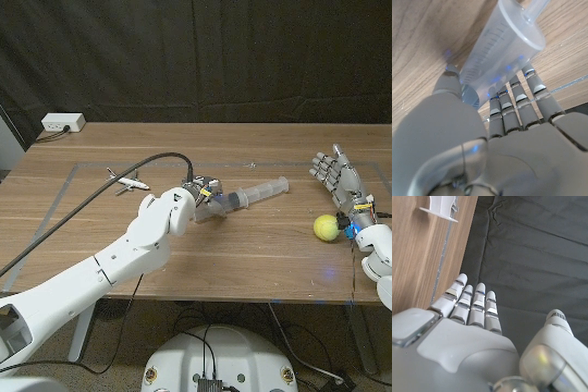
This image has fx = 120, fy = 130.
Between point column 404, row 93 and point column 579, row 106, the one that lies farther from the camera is point column 579, row 106.
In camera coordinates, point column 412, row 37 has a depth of 117 millimeters.
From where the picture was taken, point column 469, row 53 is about 144 millimeters away.
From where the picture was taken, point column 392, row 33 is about 112 millimeters away.
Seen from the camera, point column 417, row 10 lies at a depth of 100 millimeters.
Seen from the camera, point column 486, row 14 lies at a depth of 110 millimeters.
